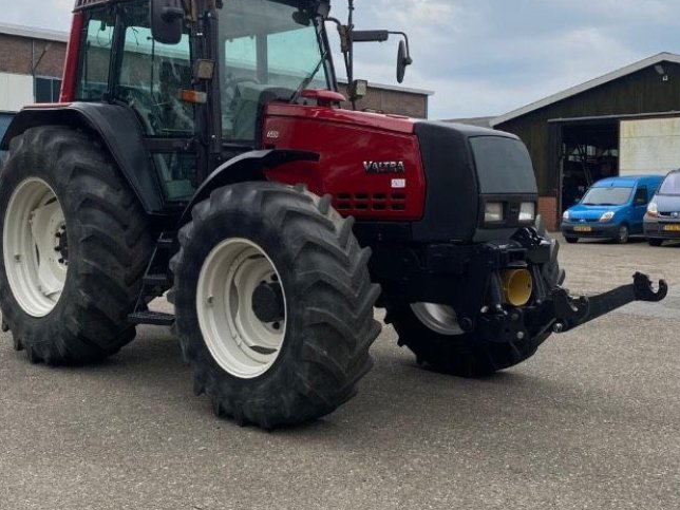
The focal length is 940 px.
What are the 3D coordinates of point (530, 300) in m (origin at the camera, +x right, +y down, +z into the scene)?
(1.07, 0.25, 5.28)

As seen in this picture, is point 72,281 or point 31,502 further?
point 72,281

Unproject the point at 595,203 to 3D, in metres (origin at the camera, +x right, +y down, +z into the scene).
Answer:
(6.40, -1.30, 23.70)

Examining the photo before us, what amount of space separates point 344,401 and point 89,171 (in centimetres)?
239

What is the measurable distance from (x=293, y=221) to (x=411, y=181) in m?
0.84

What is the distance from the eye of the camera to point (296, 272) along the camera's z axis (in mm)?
4580

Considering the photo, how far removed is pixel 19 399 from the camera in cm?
536

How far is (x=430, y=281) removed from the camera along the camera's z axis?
5261 millimetres

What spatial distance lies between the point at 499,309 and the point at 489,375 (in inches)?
54.0

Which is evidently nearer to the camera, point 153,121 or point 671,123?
point 153,121

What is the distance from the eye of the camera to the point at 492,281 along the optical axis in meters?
5.03

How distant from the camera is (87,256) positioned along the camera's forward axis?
5746 mm

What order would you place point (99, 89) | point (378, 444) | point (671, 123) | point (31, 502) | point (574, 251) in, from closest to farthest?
point (31, 502), point (378, 444), point (99, 89), point (574, 251), point (671, 123)

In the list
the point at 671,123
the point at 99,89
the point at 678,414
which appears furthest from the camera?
the point at 671,123

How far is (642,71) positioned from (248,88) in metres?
24.1

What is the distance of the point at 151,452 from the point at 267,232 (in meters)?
1.20

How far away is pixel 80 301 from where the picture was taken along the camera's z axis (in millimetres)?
5773

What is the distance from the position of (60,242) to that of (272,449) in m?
2.79

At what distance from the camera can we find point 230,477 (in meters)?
4.08

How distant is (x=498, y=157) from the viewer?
5364 mm

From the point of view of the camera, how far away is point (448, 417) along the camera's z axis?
5.21m

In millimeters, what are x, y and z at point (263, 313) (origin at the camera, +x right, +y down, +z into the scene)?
(-401, 304, 4916)
